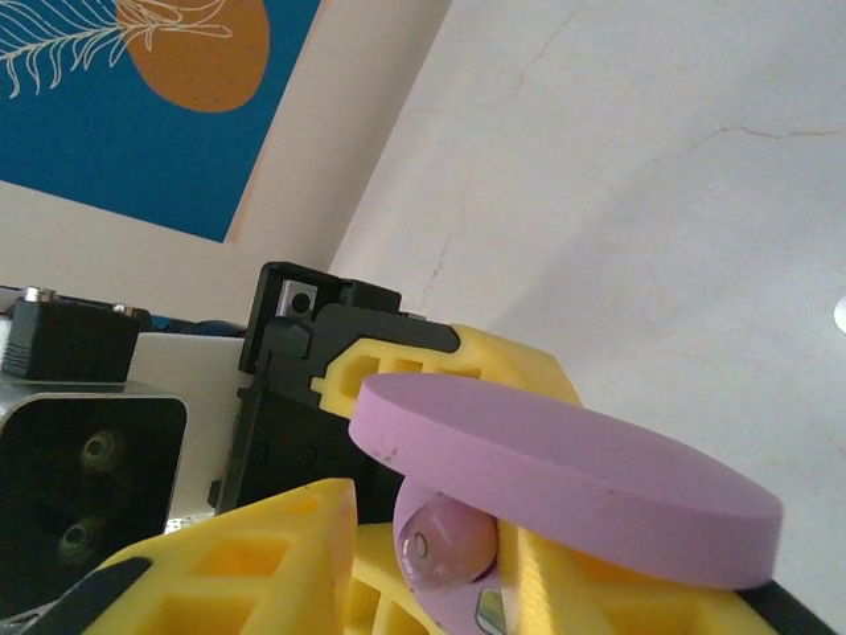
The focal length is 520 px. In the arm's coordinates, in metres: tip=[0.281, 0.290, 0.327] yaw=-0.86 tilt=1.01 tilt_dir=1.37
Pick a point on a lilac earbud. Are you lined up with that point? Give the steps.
Lilac earbud: pixel (447, 541)
Going straight down, the gripper lands at: (437, 503)
Error right in the picture ≈ 0.002 m
Error up in the picture ≈ -0.007 m
Picture right, in the arm's axes = (cos(yaw), sin(yaw)) = (cos(-0.86), sin(-0.86)) = (0.652, -0.758)
Picture up, in the arm's axes = (-sin(yaw), cos(yaw)) = (0.758, 0.652)
Move = error right × picture right + error up × picture up = 0.002 × (0.652, -0.758) + (-0.007) × (0.758, 0.652) = (-0.004, -0.006) m
Goal = tip + move = (0.281, 0.290) + (-0.004, -0.006) = (0.277, 0.284) m
Length of the move = √((-0.004)² + (-0.006)²) = 0.007 m
Lined up (within 0.02 m)? 0.007 < 0.02, so yes
